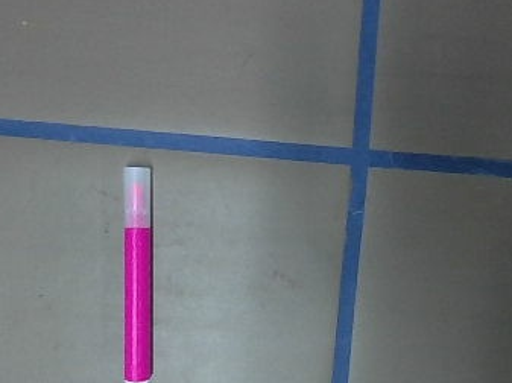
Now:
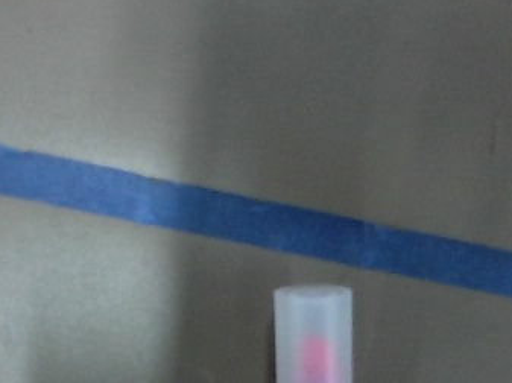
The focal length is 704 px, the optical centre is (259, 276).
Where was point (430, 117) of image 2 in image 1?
[171, 90]
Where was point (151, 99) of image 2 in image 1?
[72, 97]
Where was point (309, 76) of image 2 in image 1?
[125, 81]
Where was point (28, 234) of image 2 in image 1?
[36, 150]
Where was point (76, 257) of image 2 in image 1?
[53, 156]
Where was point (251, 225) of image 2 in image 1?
[112, 137]
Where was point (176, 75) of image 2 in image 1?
[79, 88]
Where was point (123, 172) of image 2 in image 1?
[66, 124]
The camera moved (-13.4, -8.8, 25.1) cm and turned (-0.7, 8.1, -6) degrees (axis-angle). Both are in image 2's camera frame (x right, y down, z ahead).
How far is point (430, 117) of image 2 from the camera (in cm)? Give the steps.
Match in image 1: (171, 90)
Lens distortion: small
With the camera's turn undone = (171, 90) rotated by (0.7, -8.1, 6) degrees = (88, 62)
Disparity in x = 88 - 430 = -342 px
Pixels from centre = 88 - 259 = -171 px
Depth = (focal length * move right - pixels from centre * move ahead) / disparity = (704 * (-13.4) - (-171) * 25.1) / (-342) = (-9433.6 - (-4292.1)) / (-342) = -5141.5 / (-342) = 15.0 cm
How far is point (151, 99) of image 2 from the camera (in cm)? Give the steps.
Match in image 1: (72, 97)
Lens distortion: small
With the camera's turn undone = (72, 97) rotated by (0.7, -8.1, 6) degrees = (-18, 54)
Disparity in x = -18 - 151 = -169 px
Pixels from centre = -18 - 259 = -277 px
Depth = (focal length * move right - pixels from centre * move ahead) / disparity = (704 * (-13.4) - (-277) * 25.1) / (-169) = (-9433.6 - (-6952.7)) / (-169) = -2480.9 / (-169) = 14.7 cm
